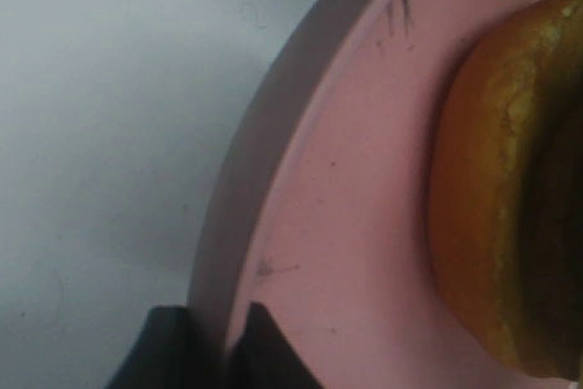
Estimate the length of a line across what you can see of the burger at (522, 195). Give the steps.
Actual span ≈ 8.6 cm
Opposite edges: (522, 11), (522, 371)
Span in the image = 371 - 11 = 360 px
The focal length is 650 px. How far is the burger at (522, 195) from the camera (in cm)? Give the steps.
Depth = focal length · actual span / span in the image = 650 · 8.6 / 360 = 15.5 cm
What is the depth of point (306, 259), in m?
0.146
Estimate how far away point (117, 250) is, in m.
0.275
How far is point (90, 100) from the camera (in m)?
0.255
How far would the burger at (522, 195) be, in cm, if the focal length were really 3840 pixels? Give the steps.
Depth = focal length · actual span / span in the image = 3840 · 8.6 / 360 = 91.7 cm
